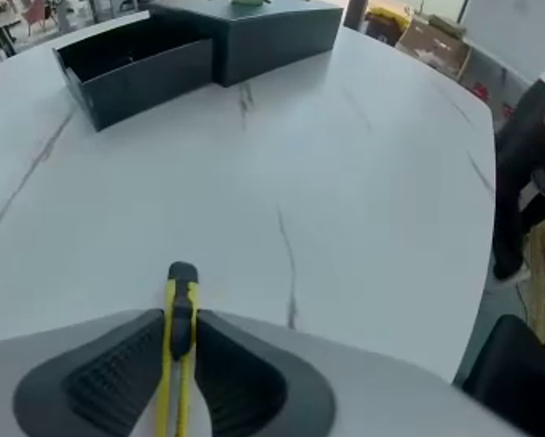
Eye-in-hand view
How far back from the lens is the point at (88,203)? (Unit: cm) Digits only.
=> 12.6
i need the depth for the point at (118,136)
(Unit: cm) Digits only.
=> 16.2
Work out how far the point at (5,300) is from the point at (290,267). (Unit: cm) Digits only.
=> 16.8
